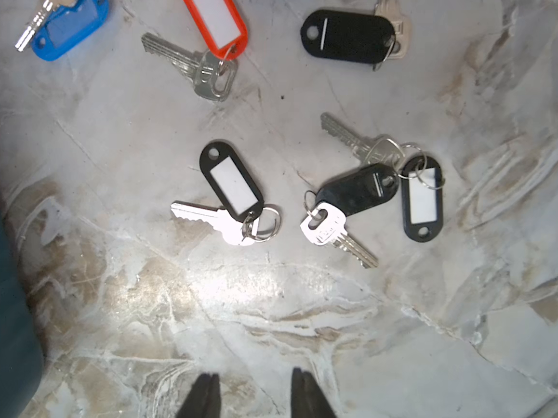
Give the depth of the black-tagged key @ [351, 36] relative to the camera. Depth: 16.8 centimetres.
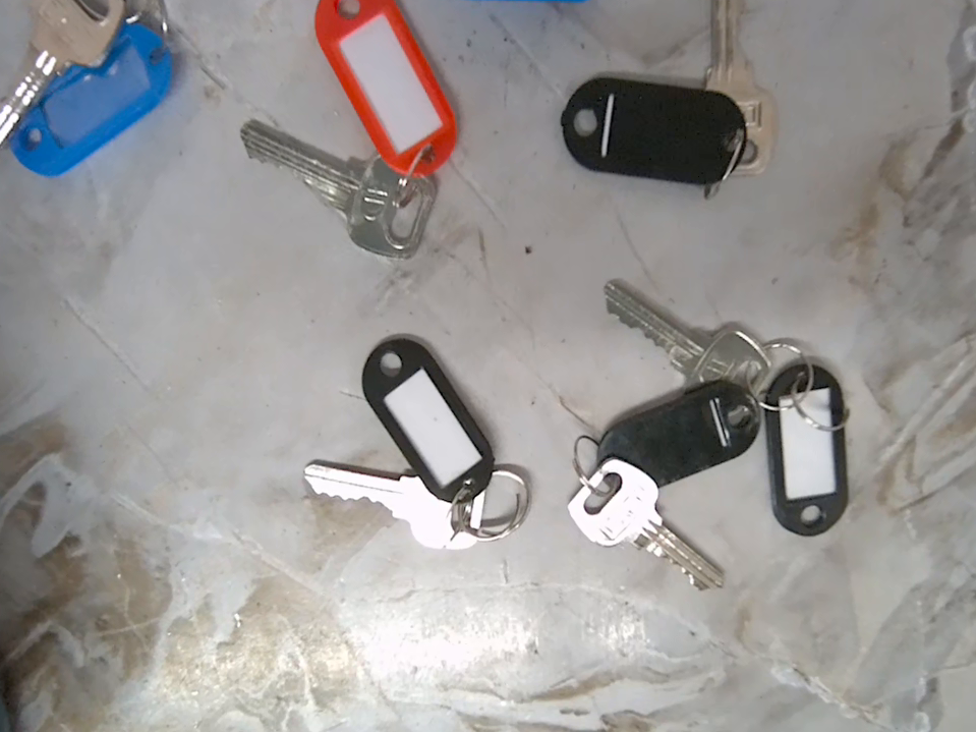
Give the depth of the red-tagged key @ [363, 30] relative to the camera. Depth: 17.5 centimetres.
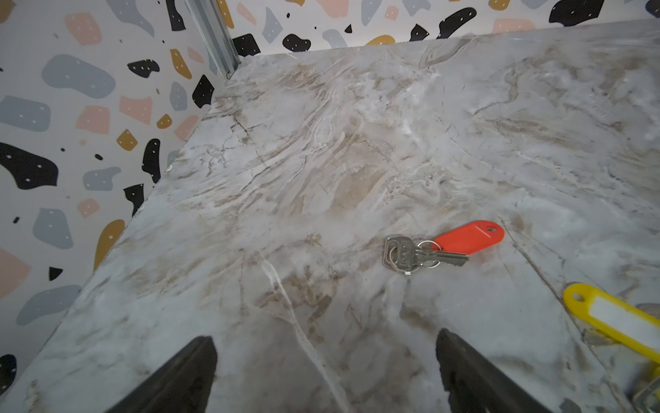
Give the depth of the red-tagged key relative to the camera. Depth: 16.0 centimetres.
